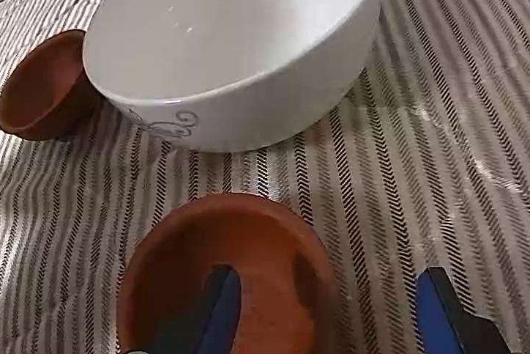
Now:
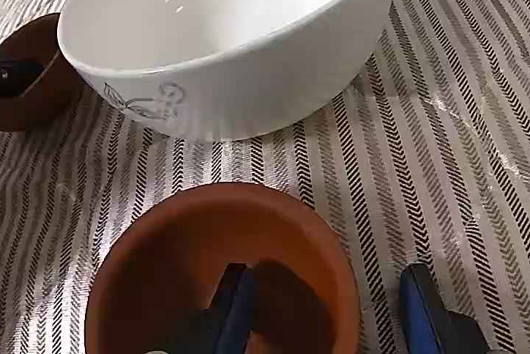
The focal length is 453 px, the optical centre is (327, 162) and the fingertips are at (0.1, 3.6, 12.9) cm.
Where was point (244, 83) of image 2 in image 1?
[248, 107]
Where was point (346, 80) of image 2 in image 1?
[340, 95]
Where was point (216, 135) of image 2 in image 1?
[226, 147]
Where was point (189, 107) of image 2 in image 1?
[202, 128]
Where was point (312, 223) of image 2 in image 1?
[304, 230]
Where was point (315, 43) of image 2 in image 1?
[309, 71]
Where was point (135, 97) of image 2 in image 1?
[154, 121]
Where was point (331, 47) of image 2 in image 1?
[324, 72]
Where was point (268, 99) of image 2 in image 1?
[270, 117]
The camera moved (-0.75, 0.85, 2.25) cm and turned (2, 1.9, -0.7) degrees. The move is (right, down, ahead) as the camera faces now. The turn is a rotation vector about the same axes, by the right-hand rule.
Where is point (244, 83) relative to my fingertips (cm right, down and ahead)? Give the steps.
In image 1: (248, 107)
Lens distortion: small
With the camera's turn undone = (248, 107) rotated by (-2, -1.9, 0.7) degrees = (233, 122)
Parallax in y = 122 − 83 = 39 px
Pixels from centre = 122 − 162 = -40 px
Depth = (focal length × move down − pixels from centre × move ahead) ÷ parallax = (453 × 0.85 − (-40) × 2.25) ÷ 39 = (385.05 − (-90)) ÷ 39 = 475.05 ÷ 39 = 12.2 cm
Right of the camera = (x − centre x) × depth ÷ focal length = (244 − 327) × 12.2 ÷ 453 = -2.2 cm
Down from the camera = (y − centre y) × depth ÷ focal length = (83 − 162) × 12.2 ÷ 453 = -2.1 cm
From the fingertips = (right, down, depth) − fingertips = (-2.2, -2.1, 12.2) − (0.1, 3.6, 12.9) = (-2.3, -5.7, -0.7) cm
Between the fingers? no
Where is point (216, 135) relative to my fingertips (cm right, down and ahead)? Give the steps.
In image 1: (226, 147)
Lens distortion: small
With the camera's turn undone = (226, 147) rotated by (-2, -1.9, 0.7) degrees = (210, 161)
Parallax in y = 161 − 135 = 26 px
Pixels from centre = 161 − 162 = -1 px
Depth = (focal length × move down − pixels from centre × move ahead) ÷ parallax = (453 × 0.85 − (-1) × 2.25) ÷ 26 = (385.05 − (-2.25)) ÷ 26 = 387.3 ÷ 26 = 14.9 cm
Right of the camera = (x − centre x) × depth ÷ focal length = (216 − 327) × 14.9 ÷ 453 = -3.7 cm
Down from the camera = (y − centre y) × depth ÷ focal length = (135 − 162) × 14.9 ÷ 453 = -0.9 cm
From the fingertips = (right, down, depth) − fingertips = (-3.7, -0.9, 14.9) − (0.1, 3.6, 12.9) = (-3.8, -4.5, 2.0) cm
Between the fingers? no
